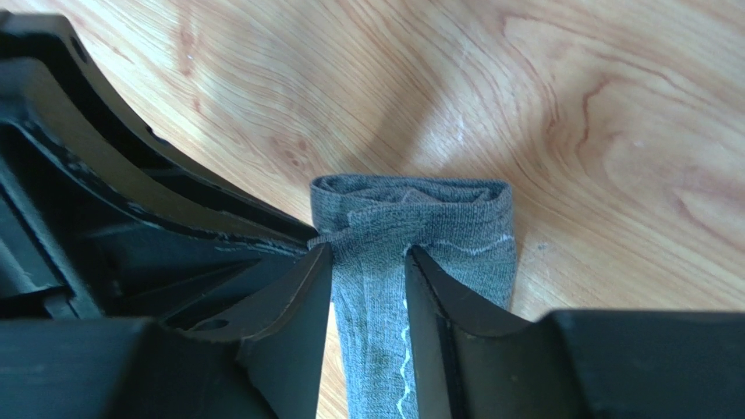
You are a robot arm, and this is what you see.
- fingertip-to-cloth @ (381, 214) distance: 21mm
